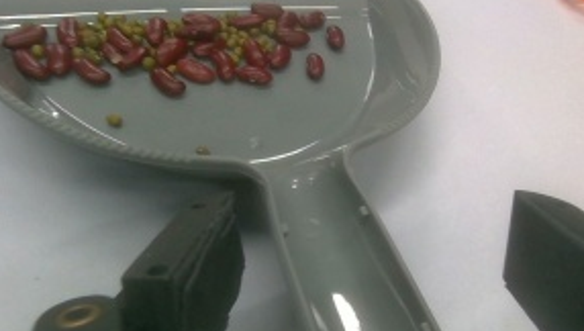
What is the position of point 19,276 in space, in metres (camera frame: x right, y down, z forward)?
(-0.078, 0.032, 0.132)

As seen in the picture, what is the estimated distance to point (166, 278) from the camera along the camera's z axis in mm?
68

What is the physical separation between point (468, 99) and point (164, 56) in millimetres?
139

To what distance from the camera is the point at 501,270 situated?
0.151 m

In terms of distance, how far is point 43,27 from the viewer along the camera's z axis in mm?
194

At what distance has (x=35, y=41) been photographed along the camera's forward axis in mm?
188

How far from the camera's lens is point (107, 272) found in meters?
0.137

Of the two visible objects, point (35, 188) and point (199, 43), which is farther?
point (199, 43)

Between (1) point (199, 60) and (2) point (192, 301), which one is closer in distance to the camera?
(2) point (192, 301)

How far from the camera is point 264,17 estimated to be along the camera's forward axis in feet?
0.710

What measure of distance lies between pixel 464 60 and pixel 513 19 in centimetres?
6.6

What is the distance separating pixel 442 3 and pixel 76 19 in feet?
0.633

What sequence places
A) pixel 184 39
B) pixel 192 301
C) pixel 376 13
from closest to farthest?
pixel 192 301, pixel 184 39, pixel 376 13

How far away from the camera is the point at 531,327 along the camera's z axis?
138 millimetres

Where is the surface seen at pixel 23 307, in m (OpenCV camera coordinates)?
(-0.074, 0.040, 0.127)

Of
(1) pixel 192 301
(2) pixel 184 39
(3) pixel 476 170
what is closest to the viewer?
(1) pixel 192 301

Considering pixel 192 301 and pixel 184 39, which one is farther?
pixel 184 39

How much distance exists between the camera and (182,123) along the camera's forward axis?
178 millimetres

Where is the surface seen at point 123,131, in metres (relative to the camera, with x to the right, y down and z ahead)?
(-0.062, -0.012, 0.173)

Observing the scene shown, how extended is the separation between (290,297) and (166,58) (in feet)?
0.377

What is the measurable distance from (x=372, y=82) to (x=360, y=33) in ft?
0.105

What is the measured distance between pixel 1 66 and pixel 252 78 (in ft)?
0.304

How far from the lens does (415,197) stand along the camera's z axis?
0.167m
